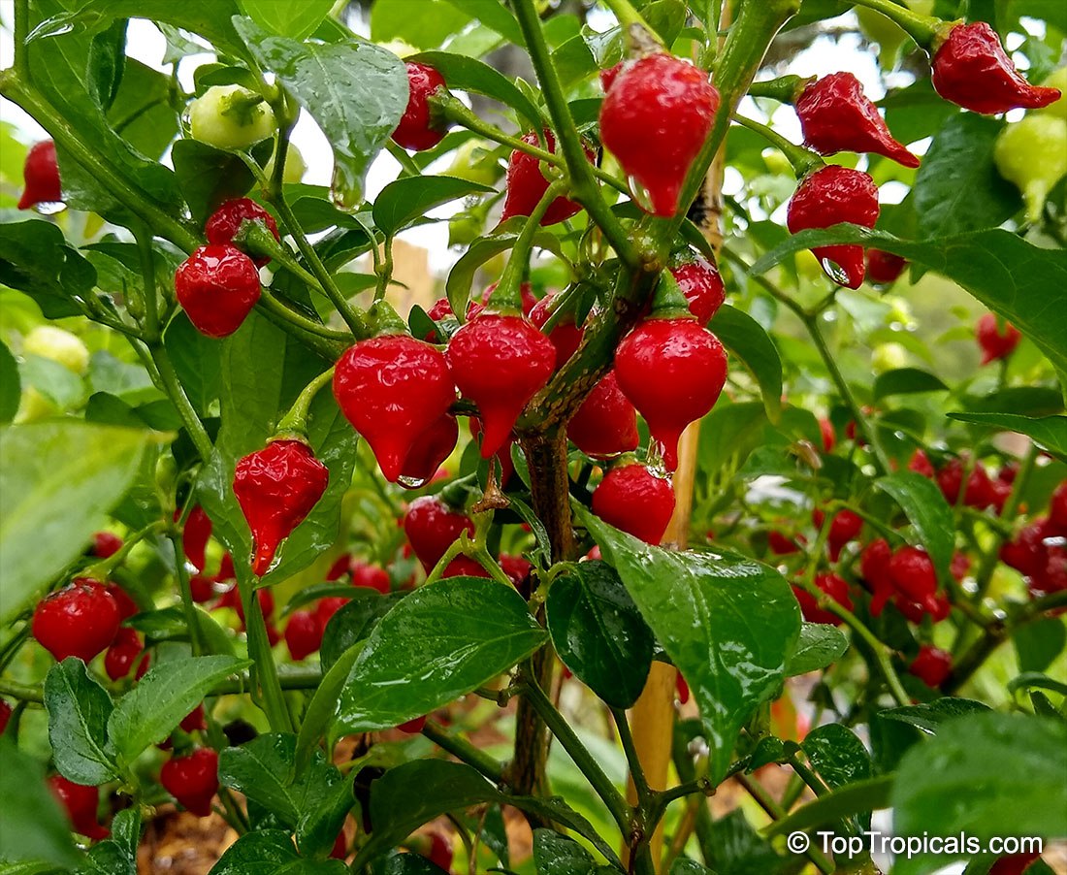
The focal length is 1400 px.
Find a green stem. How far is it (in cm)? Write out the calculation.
Location: (578, 754)
Endpoints: (525, 668), (628, 834)
Size in pixels = sqrt((628 - 525)^2 + (834 - 668)^2) = 195 px
Physical size ≈ 3.6 cm
Distance from the camera = focal length * physical size / size in pixels = 1400 * 3.6 / 195 = 25.8 cm
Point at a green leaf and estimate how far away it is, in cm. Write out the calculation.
Location: (711, 626)
Endpoints: (585, 510), (764, 700)
Size in pixels = sqrt((764 - 585)^2 + (700 - 510)^2) = 261 px
Physical size ≈ 3.7 cm
Distance from the camera = focal length * physical size / size in pixels = 1400 * 3.7 / 261 = 19.8 cm
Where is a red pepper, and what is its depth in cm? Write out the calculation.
Location: (277, 494)
Endpoints: (253, 572), (295, 440)
Size in pixels = sqrt((295 - 253)^2 + (572 - 440)^2) = 139 px
Physical size ≈ 2.3 cm
Distance from the camera = focal length * physical size / size in pixels = 1400 * 2.3 / 139 = 23.2 cm
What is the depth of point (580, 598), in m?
0.239
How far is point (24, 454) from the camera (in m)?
0.160
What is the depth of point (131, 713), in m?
0.247
